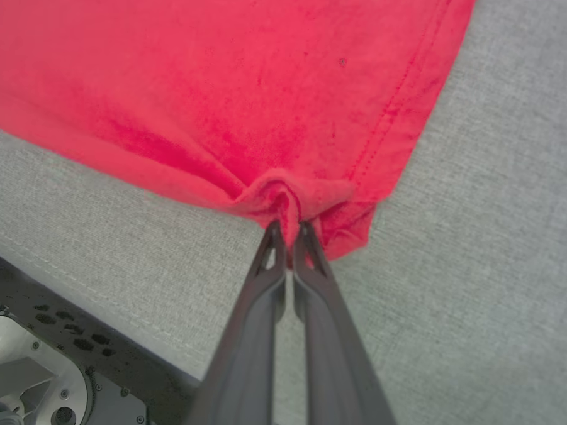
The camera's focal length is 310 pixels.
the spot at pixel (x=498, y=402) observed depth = 0.13m.
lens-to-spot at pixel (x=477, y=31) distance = 0.14m.
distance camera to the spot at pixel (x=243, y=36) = 0.14m.
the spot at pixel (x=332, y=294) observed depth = 0.07m.
